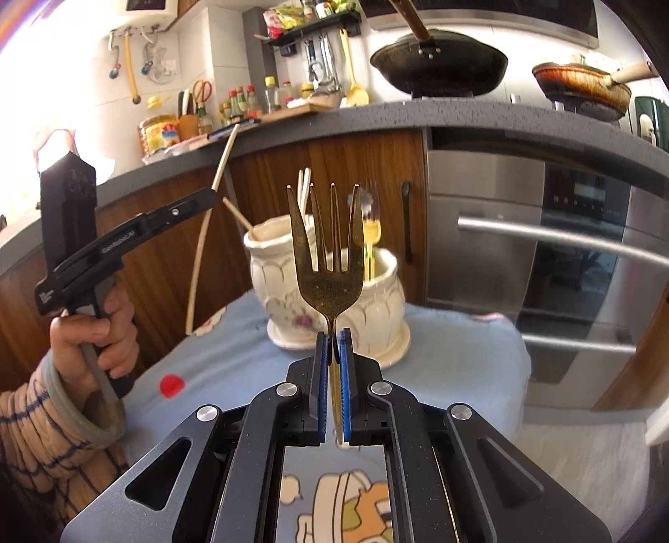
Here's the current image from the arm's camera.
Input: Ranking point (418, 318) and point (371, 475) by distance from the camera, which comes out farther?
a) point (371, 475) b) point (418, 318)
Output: b
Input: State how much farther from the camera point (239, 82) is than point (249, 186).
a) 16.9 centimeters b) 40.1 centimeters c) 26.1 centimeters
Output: c
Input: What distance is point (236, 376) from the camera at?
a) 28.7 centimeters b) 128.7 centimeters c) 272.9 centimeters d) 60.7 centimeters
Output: a
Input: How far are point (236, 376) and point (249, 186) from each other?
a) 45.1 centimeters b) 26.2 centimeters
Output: a
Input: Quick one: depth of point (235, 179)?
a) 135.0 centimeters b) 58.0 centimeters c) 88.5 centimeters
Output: b
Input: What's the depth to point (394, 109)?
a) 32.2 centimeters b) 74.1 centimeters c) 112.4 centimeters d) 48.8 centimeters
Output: a
